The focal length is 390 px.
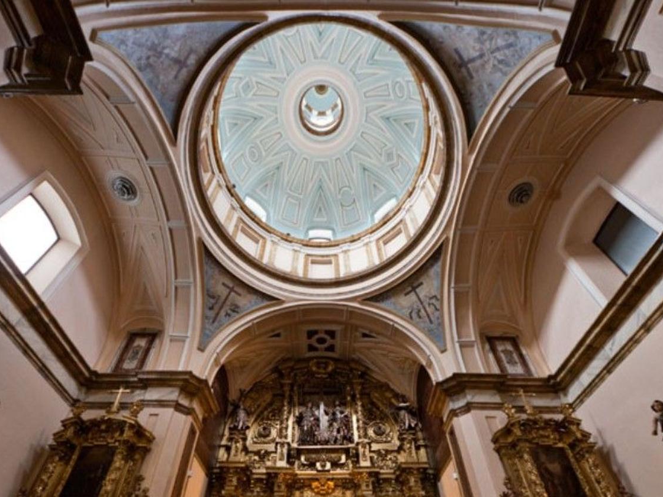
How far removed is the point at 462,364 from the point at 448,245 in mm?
3037

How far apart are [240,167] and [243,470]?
1085cm

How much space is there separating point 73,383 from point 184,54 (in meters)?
7.37

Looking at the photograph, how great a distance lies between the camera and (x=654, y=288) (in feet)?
21.6

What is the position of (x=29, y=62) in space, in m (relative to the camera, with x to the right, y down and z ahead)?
(-2.96, -1.83, 3.80)

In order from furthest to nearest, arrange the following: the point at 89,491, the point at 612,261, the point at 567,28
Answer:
the point at 612,261 → the point at 89,491 → the point at 567,28

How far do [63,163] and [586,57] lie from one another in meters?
9.55

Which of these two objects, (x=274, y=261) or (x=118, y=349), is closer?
(x=118, y=349)

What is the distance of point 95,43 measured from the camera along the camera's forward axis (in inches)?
244

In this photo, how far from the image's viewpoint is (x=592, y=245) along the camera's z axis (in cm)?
914

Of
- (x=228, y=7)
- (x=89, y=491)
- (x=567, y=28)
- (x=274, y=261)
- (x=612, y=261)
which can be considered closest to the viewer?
(x=567, y=28)

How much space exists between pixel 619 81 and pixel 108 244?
10.6m

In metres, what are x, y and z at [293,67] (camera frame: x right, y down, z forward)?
(-1.67, -7.88, 17.10)

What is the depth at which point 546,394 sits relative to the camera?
902 cm

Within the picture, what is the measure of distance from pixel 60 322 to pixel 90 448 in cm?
263

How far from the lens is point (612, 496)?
663cm

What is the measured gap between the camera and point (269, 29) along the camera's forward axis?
820 cm

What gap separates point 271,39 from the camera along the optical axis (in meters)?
16.0

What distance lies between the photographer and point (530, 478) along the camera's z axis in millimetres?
7059

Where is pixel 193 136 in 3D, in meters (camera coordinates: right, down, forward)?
(-3.36, -2.72, 9.49)

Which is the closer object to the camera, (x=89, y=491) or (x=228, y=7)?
(x=228, y=7)

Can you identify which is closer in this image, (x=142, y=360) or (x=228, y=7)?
(x=228, y=7)

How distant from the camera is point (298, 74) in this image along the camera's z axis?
17.2 metres
